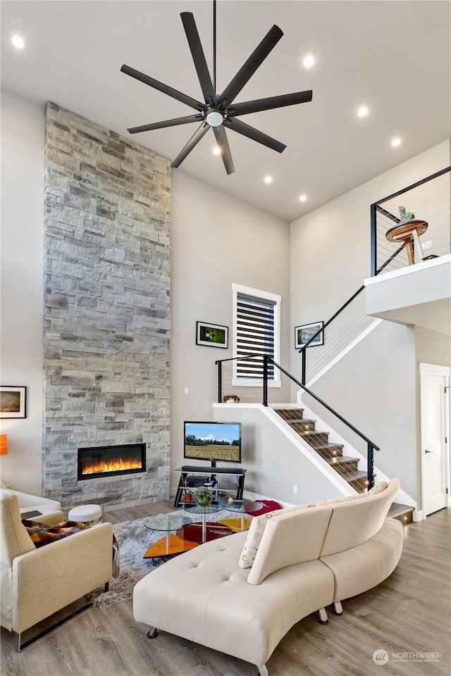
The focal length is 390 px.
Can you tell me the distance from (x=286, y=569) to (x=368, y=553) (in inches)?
34.0

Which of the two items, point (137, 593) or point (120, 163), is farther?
point (120, 163)

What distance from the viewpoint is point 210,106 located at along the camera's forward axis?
10.3 feet

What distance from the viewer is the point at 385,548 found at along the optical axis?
126 inches

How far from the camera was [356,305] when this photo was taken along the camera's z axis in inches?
270

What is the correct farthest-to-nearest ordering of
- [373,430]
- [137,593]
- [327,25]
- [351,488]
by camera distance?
[373,430] > [351,488] > [327,25] > [137,593]

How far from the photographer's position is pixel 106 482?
5.15 meters

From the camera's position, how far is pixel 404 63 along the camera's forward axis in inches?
176

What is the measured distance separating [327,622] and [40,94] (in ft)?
20.8

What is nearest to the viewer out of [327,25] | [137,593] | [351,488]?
[137,593]

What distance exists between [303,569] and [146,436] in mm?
3428

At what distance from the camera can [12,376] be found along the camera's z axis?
4574 millimetres

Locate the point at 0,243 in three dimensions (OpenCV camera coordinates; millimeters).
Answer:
(-2698, -1127, 4637)

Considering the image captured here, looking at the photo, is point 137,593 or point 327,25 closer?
point 137,593

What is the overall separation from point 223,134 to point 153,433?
160 inches

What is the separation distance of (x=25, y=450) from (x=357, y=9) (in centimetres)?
595

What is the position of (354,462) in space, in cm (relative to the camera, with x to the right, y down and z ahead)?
(191, 184, 573)

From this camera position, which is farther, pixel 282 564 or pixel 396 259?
pixel 396 259

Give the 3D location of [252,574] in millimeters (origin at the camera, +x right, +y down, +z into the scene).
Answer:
(169, 1481, 2416)

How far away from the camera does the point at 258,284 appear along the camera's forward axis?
775 centimetres

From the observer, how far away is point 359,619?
109 inches

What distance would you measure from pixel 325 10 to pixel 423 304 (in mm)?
3133

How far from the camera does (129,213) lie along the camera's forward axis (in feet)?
18.9
